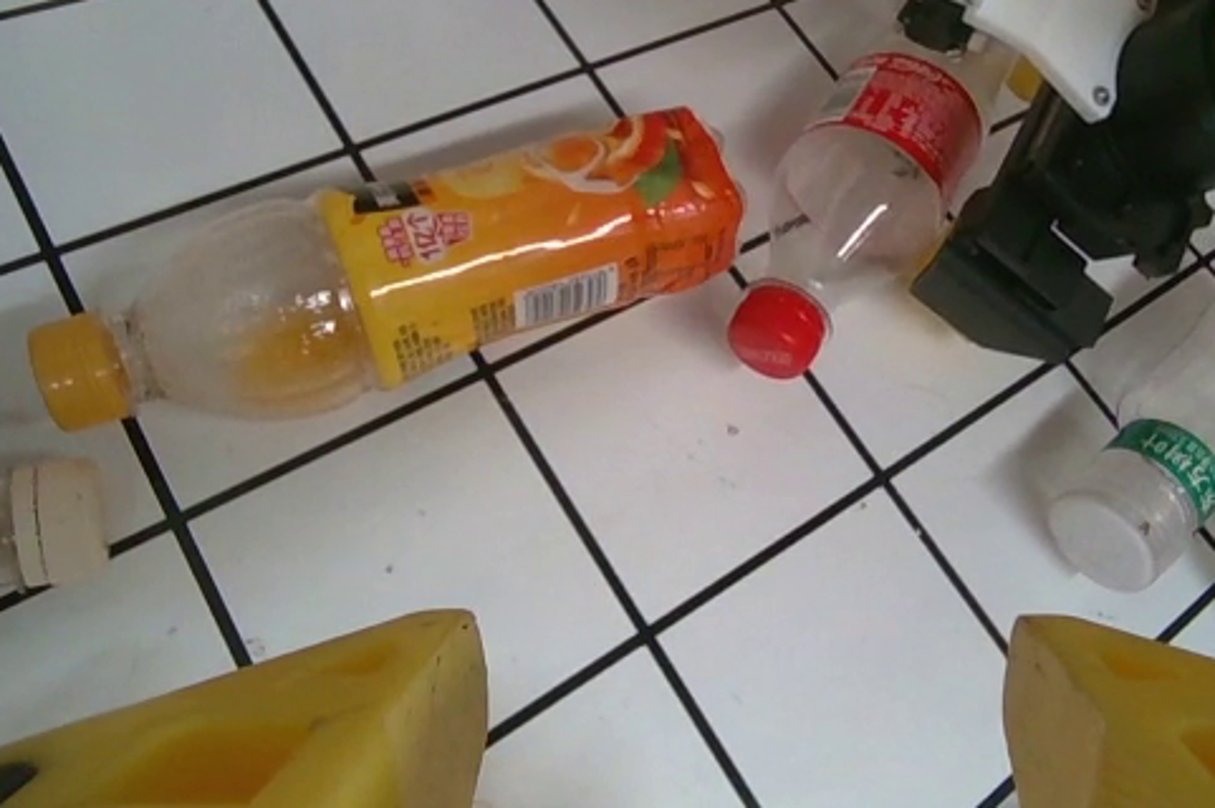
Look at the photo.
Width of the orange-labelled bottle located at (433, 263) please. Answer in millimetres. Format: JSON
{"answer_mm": 55}
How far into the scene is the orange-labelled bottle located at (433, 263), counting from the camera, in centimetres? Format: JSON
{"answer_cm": 28.0}
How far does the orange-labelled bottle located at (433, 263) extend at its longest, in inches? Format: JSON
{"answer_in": 7.9}
